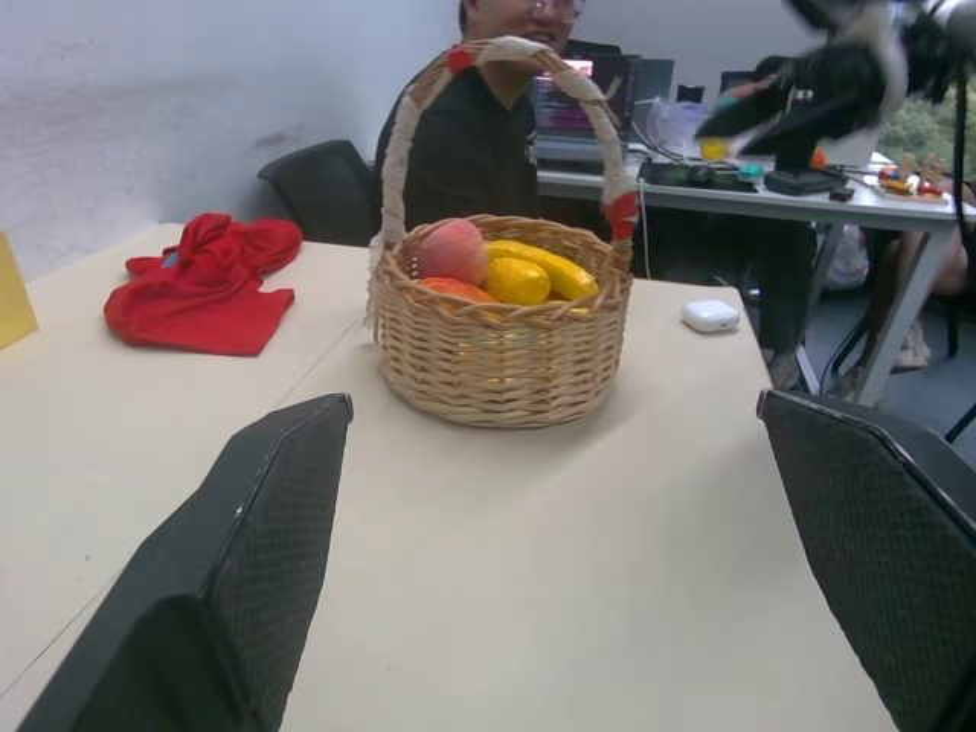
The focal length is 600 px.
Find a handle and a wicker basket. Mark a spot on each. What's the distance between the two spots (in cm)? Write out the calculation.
Handle: at (462, 57), depth ≈ 38.7 cm
Wicker basket: at (510, 366), depth ≈ 41.3 cm
Gap in the image plane ≈ 20.3 cm
Depth gap = 41.3 − 38.7 = 2.6 cm
Straight-line distance = √(gap in the image plane² + depth gap²) = √(20.3² + 2.6²) = 20.5 cm
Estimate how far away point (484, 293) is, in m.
0.489
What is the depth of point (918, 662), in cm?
6.6
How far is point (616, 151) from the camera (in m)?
0.400
